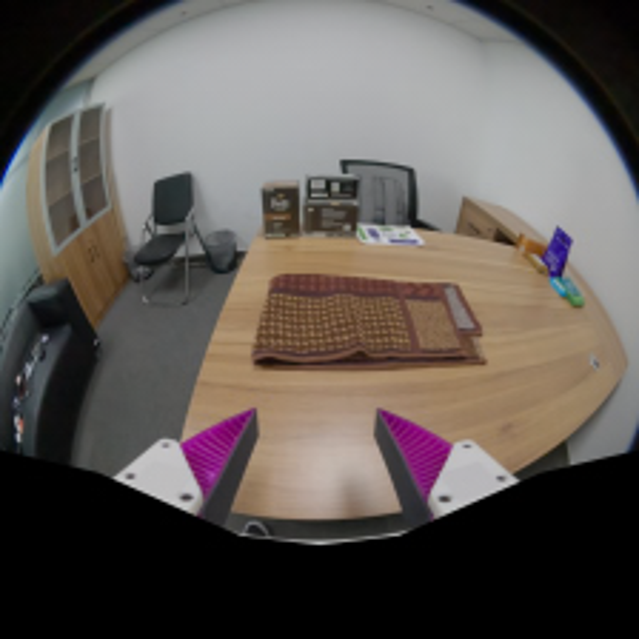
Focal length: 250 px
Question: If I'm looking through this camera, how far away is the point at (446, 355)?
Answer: about 1.1 ft

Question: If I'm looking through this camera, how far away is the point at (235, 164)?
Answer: about 4.7 ft

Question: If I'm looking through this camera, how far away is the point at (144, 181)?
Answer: about 4.5 ft

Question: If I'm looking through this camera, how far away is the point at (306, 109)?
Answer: about 4.0 ft

